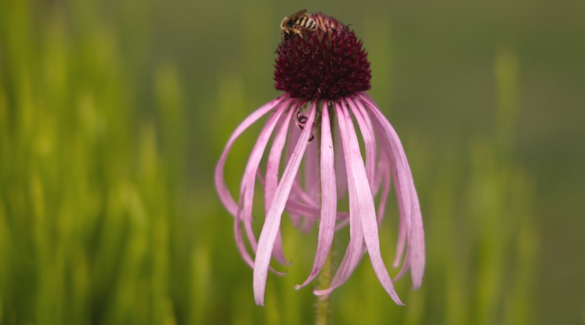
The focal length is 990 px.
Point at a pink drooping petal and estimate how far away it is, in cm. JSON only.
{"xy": [278, 211], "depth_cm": 26.0}
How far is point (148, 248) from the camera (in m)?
0.358
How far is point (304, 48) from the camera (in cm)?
28.9
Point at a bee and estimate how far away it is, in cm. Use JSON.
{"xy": [296, 24], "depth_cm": 28.9}
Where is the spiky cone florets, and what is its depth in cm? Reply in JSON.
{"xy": [322, 62], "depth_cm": 28.0}
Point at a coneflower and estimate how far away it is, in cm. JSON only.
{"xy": [327, 163], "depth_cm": 26.1}
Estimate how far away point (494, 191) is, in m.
0.383
